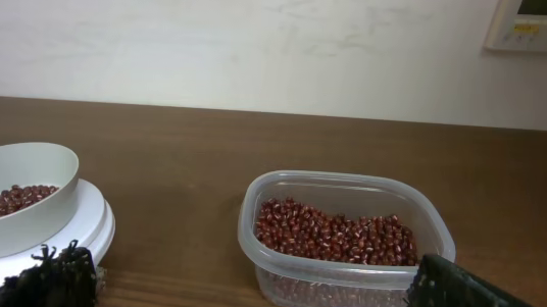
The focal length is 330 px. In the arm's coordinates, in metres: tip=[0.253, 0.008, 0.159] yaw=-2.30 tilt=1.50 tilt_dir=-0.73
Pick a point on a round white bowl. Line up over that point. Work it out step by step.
Round white bowl: at (23, 163)
Spot straight below the gripper: below the image
Error right in the image ~ -0.229 m
Error up in the image ~ 0.206 m
Image right, in the arm's axes = (cos(yaw), sin(yaw)) = (cos(-2.30), sin(-2.30)) = (-0.666, -0.746)
Image up, in the arm's axes = (-sin(yaw), cos(yaw)) = (0.746, -0.666)
Move = error right * image right + error up * image up = -0.229 * (-0.666, -0.746) + 0.206 * (0.746, -0.666) = (0.306, 0.034) m
Target = tip + move = (0.253, 0.008) + (0.306, 0.034) = (0.559, 0.042) m
Length of the move = sqrt(0.306**2 + 0.034**2) = 0.308 m
Lined up to begin with (within 0.02 m)? 0.308 >= 0.02, so no
